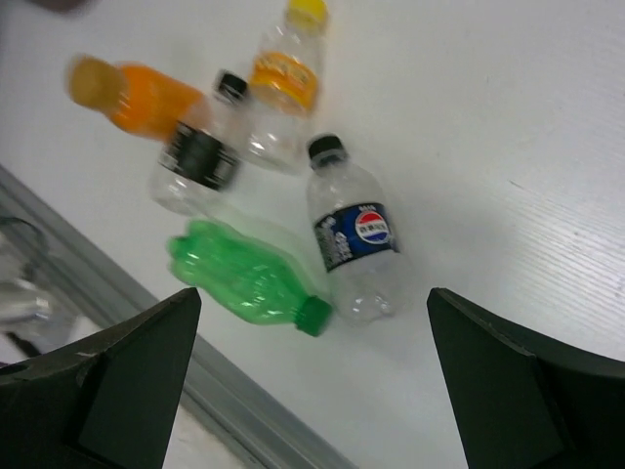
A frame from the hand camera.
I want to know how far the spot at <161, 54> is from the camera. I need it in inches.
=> 16.3 inches
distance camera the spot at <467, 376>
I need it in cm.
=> 11.1 centimetres
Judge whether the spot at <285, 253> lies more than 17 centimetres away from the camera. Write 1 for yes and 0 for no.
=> 1
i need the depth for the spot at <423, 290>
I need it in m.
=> 0.306 metres
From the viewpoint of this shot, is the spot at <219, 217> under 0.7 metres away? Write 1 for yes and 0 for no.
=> 1
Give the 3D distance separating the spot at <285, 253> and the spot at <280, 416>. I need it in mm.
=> 157 millimetres
